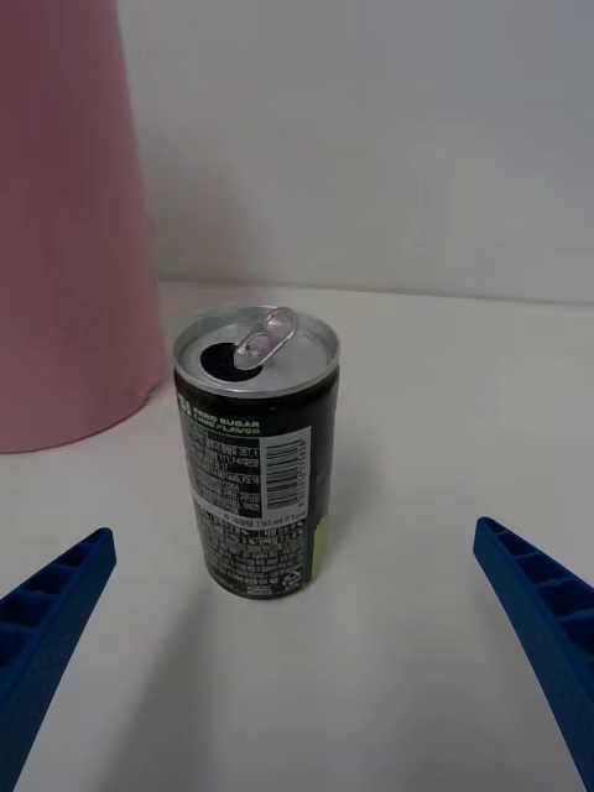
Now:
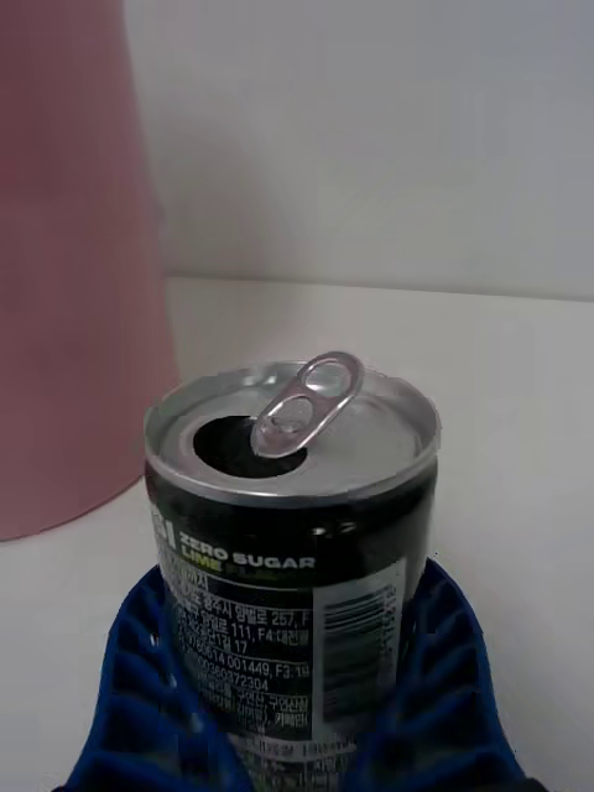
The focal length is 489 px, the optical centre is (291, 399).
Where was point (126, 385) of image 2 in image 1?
[119, 338]
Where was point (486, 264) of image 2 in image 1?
[412, 268]
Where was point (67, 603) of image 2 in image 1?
[73, 487]
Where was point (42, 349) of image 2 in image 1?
[63, 303]
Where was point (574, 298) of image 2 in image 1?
[485, 297]
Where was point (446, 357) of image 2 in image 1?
[373, 337]
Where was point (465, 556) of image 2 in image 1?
[362, 462]
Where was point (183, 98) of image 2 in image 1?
[169, 135]
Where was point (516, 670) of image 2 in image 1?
[384, 524]
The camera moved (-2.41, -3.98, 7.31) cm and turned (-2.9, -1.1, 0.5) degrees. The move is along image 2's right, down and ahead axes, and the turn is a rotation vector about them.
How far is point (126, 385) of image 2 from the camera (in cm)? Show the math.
Match in image 1: (119, 338)
Lens distortion: small
Without the rotation = (119, 338) rotated by (2.9, 1.1, -0.5) degrees = (128, 315)
Shift in y = 315 − 385 = -70 px
Pixels from centre = 315 − 399 = -84 px
Depth = (focal length × move down − pixels from centre × move ahead) / shift = (489 × (-3.98) − (-84) × 7.31) / (-70) = (-1946.22 − (-614.04)) / (-70) = -1332.18 / (-70) = 19.0 cm
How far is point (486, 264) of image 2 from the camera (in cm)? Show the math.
Match in image 1: (412, 268)
Lens distortion: small
Without the rotation = (412, 268) rotated by (2.9, 1.1, -0.5) degrees = (423, 239)
Shift in x = 423 − 486 = -63 px
Pixels from centre = 423 − 291 = 132 px
Depth = (focal length × move right − pixels from centre × move ahead) / shift = (489 × (-2.41) − 132 × 7.31) / (-63) = (-1178.49 − 964.92) / (-63) = -2143.41 / (-63) = 34.0 cm
